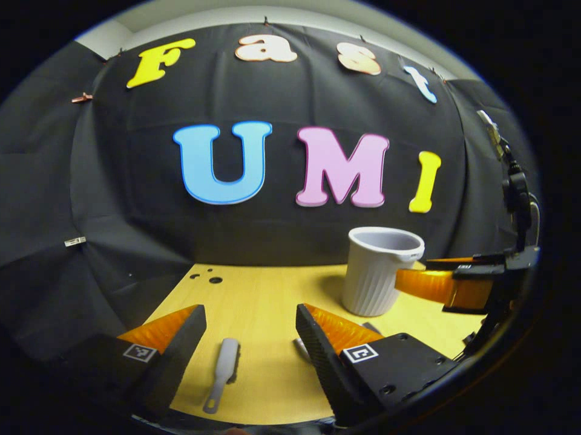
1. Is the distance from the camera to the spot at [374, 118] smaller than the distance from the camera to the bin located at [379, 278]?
no
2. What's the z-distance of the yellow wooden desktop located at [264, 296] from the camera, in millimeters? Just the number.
417
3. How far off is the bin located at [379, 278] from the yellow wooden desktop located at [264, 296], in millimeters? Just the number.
263
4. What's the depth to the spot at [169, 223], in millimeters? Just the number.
444
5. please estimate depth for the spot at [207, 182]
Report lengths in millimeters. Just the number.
416
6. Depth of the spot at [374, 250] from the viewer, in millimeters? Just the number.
291
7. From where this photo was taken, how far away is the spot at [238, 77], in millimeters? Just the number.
330
